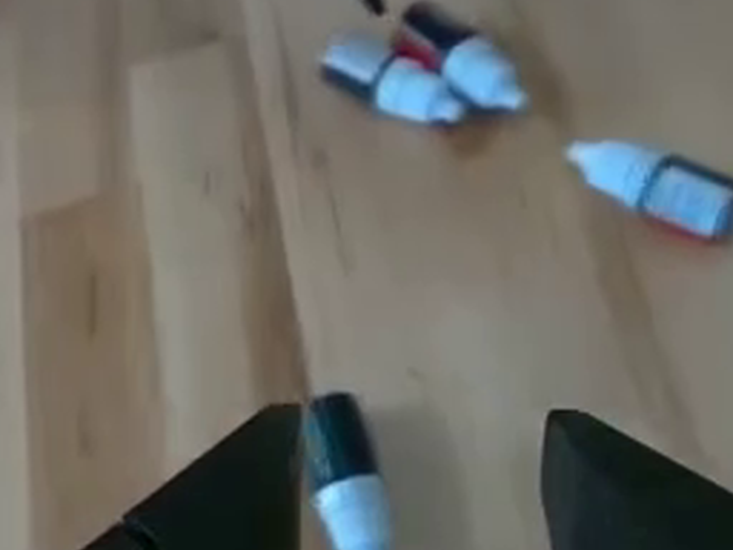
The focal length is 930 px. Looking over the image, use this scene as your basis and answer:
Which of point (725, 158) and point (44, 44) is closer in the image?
point (725, 158)

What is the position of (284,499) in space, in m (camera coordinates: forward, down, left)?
(0.088, 0.021, 0.008)

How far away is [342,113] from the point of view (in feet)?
1.021

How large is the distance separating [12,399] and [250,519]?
0.234 metres

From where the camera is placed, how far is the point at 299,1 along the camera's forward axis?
13.22 inches

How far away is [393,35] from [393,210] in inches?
2.62

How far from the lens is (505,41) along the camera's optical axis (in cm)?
31.1

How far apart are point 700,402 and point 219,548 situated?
0.670ft

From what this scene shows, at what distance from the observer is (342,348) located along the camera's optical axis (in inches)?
10.76

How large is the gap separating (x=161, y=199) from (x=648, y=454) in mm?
243

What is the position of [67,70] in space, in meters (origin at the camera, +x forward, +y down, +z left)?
(0.343, -0.076, 0.111)

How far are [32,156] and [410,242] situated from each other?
5.61 inches

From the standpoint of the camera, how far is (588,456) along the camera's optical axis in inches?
3.56

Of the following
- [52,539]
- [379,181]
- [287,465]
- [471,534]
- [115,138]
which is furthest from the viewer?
[115,138]

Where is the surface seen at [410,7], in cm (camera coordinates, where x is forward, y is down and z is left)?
(31.0, -8.9, -1.5)

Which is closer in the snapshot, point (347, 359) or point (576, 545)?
point (576, 545)

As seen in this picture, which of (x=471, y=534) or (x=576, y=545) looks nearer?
(x=576, y=545)

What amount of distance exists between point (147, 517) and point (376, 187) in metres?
0.225

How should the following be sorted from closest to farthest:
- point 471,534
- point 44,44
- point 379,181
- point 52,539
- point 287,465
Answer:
point 287,465
point 471,534
point 52,539
point 379,181
point 44,44

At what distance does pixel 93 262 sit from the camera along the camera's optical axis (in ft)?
0.995

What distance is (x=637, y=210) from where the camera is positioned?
0.264 metres

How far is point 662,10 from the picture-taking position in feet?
1.001

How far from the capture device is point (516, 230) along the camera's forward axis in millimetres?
280
